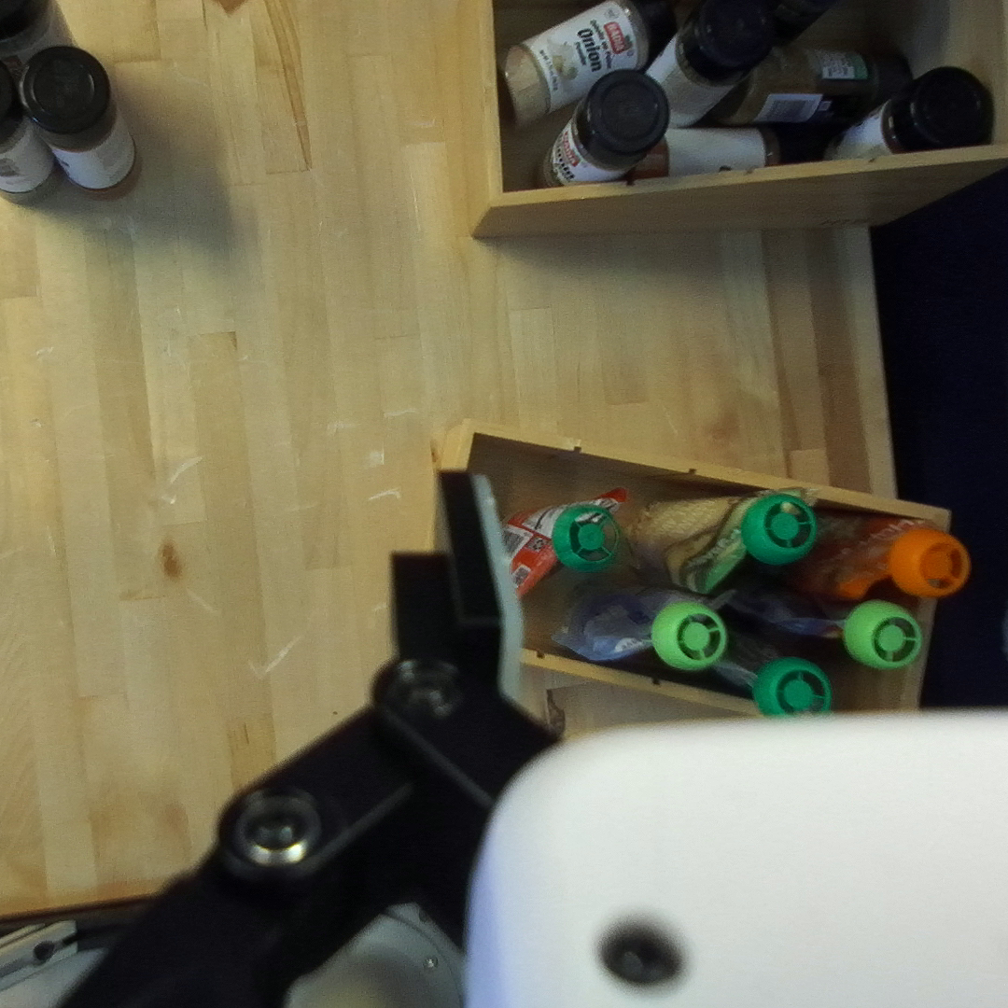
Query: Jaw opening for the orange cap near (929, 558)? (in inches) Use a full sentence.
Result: The width across the orange cap near (929, 558) works out to 1.4 inches.
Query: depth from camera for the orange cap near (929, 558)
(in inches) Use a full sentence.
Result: The z-distance from the camera to the orange cap near (929, 558) is 17.7 inches.
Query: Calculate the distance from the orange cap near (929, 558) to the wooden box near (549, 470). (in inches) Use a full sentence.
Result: distance from the orange cap near (929, 558) to the wooden box near (549, 470) is roughly 8.6 inches
